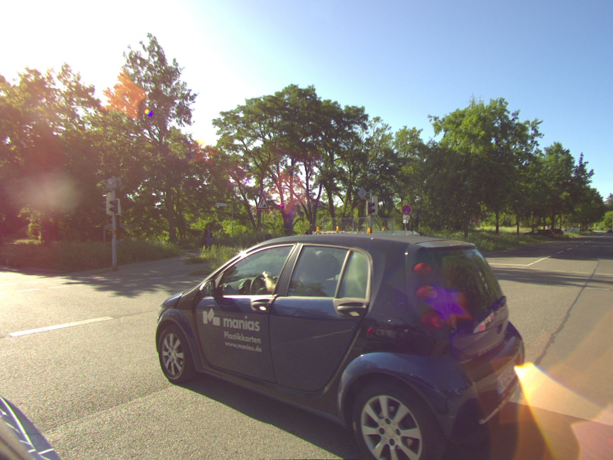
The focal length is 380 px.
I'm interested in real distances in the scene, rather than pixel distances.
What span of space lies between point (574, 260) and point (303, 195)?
3269cm

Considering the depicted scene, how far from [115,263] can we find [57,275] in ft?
6.52

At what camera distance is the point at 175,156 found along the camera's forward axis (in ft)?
92.3

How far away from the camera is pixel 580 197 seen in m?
61.3

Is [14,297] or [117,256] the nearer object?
[14,297]

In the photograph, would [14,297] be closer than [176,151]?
Yes

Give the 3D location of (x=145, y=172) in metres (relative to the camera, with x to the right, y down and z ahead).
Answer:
(-12.39, -4.33, 29.83)

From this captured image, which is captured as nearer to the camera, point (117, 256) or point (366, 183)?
point (117, 256)

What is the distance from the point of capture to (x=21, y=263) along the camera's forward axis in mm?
18118

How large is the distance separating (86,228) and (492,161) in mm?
43819

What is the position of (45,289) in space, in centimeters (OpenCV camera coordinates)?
(-687, 153, 1028)

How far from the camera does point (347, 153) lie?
40611 millimetres

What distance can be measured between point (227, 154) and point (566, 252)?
33.9 m

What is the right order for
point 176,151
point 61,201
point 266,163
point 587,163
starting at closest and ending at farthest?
point 61,201 < point 176,151 < point 266,163 < point 587,163

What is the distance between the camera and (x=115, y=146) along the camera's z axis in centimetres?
2712

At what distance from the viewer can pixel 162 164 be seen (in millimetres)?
28478

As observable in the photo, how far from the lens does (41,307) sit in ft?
25.4

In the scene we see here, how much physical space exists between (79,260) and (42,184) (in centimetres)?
714

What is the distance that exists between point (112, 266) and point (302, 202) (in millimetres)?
30389

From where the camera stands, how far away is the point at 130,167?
92.5 ft

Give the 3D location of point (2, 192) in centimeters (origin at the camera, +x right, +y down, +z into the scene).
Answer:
(-1682, -203, 2169)

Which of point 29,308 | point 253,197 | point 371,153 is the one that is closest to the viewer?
point 29,308

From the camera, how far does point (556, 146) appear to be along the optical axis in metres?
66.7
